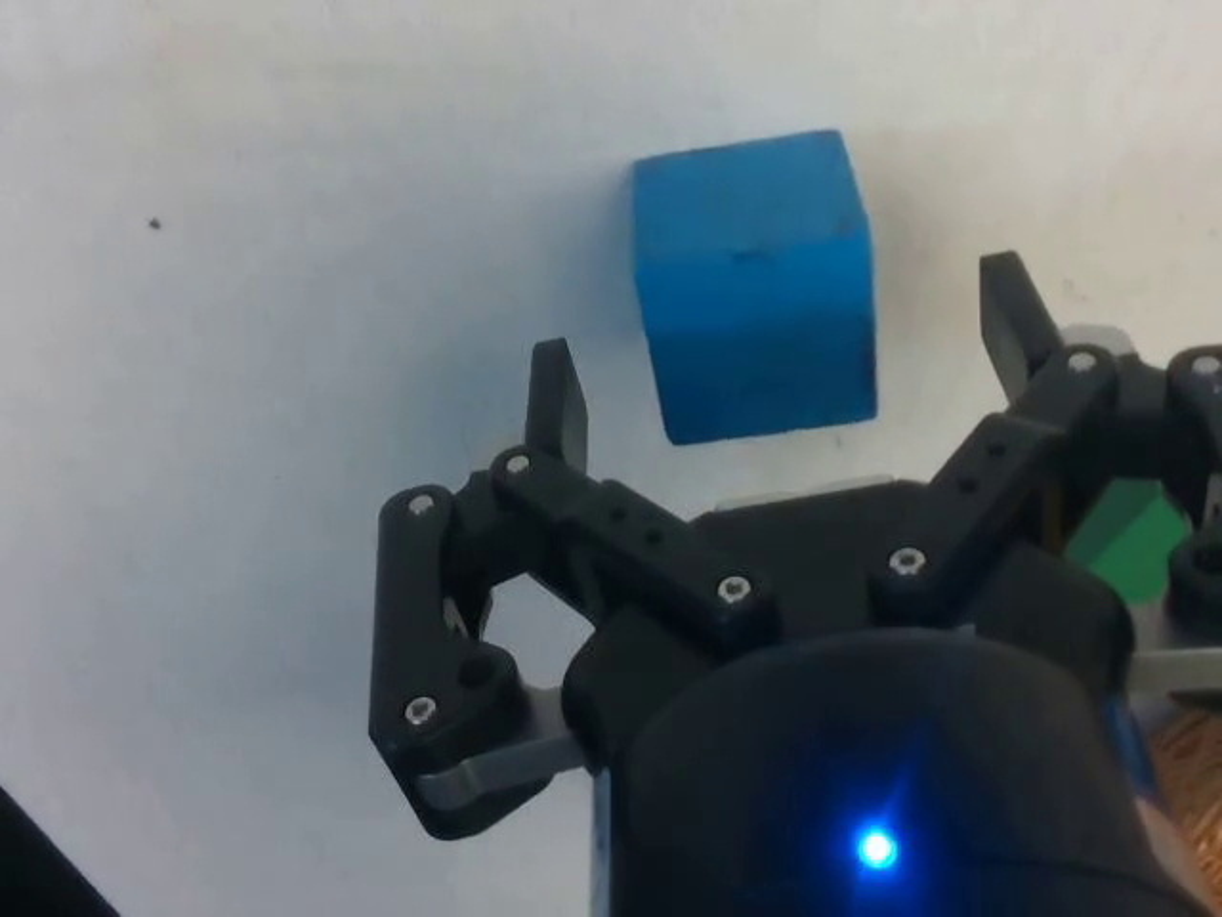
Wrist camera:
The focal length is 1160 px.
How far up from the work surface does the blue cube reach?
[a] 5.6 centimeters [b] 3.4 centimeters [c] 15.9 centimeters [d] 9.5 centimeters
a
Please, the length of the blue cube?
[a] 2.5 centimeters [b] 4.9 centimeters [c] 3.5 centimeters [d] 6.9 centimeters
d
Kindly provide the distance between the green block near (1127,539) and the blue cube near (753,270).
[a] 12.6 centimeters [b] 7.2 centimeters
a
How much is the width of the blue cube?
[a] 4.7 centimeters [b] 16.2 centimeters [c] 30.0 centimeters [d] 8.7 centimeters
a
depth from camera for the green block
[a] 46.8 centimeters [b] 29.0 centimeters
b
